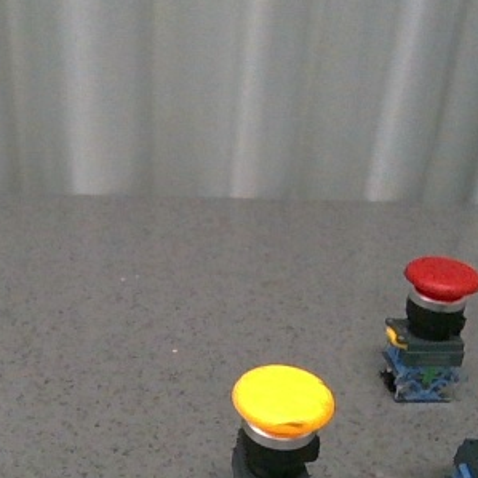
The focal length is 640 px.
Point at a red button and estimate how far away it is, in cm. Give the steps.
Position in the image: (438, 277)
Endpoints: (406, 266), (477, 290)
Apparent size = sqrt((477 - 406)**2 + (290 - 266)**2) = 75 px
Actual size ~ 3.7 cm
Distance = focal length * actual size / apparent size = 640 * 3.7 / 75 = 31.6 cm
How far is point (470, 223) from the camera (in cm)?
60.5
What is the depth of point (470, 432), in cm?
34.0
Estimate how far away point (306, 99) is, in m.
0.623
